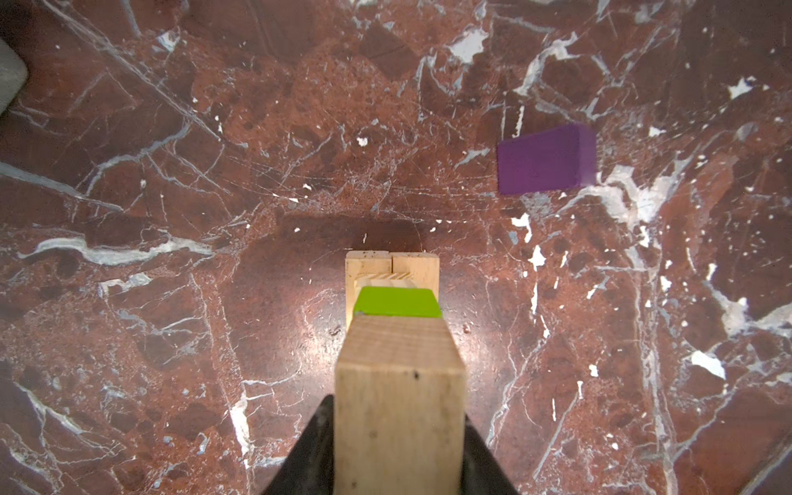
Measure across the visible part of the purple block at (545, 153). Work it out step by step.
Physical size ≈ 3.0 cm
Edges: (543, 131), (550, 190)
Size in pixels = √((550 − 543)² + (190 − 131)²) = 59 px
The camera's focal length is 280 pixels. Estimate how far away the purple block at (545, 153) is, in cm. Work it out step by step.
Distance = focal length × physical size ÷ size in pixels = 280 × 3.0 ÷ 59 = 14.2 cm
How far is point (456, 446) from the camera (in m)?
0.062
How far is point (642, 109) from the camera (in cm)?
16.3
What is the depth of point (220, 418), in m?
0.194
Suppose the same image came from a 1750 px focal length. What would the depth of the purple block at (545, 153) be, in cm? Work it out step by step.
Distance = focal length × physical size ÷ size in pixels = 1750 × 3.0 ÷ 59 = 89.0 cm
